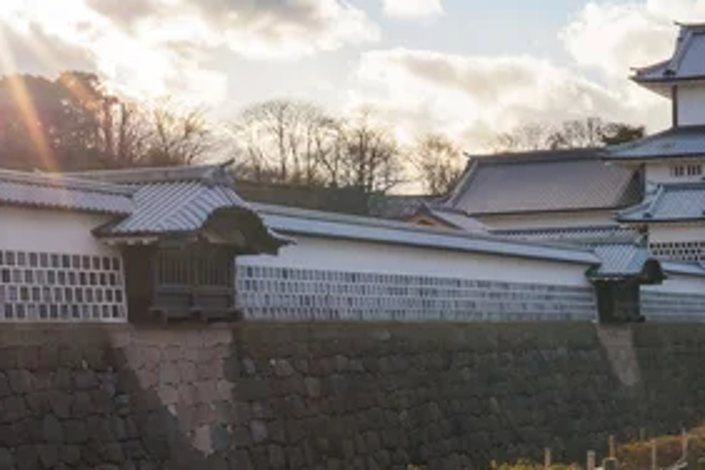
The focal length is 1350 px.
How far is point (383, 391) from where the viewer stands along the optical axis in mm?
19031

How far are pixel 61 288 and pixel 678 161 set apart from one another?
38324 mm

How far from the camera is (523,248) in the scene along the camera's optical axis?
2528 cm

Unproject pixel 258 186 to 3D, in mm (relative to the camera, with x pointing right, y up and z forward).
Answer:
(-3736, 1953, 54547)

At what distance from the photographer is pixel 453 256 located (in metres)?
22.6

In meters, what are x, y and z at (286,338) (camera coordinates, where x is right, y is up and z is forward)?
(-0.83, -1.32, 17.18)

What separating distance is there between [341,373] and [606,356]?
10288mm

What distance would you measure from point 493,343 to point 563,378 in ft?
9.09

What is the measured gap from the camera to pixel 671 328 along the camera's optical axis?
30590 millimetres

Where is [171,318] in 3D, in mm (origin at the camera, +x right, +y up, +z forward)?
(-1978, -921, 14949)

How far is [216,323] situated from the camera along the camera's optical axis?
1586 cm

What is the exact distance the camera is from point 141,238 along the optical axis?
14.7m

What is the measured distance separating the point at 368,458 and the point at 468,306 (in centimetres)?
552

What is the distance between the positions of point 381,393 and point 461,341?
10.0 ft

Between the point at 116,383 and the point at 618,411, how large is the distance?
14974mm

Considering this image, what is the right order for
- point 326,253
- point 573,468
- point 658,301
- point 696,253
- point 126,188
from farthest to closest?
point 696,253 > point 658,301 > point 326,253 > point 126,188 > point 573,468

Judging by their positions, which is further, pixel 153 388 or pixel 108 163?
pixel 108 163

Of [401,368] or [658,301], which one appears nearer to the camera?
[401,368]

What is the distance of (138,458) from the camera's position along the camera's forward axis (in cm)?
1391

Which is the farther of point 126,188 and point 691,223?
point 691,223

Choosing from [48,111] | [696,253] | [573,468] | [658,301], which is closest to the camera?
[573,468]

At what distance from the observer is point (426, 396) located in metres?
20.1

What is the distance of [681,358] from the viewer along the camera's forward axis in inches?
1211
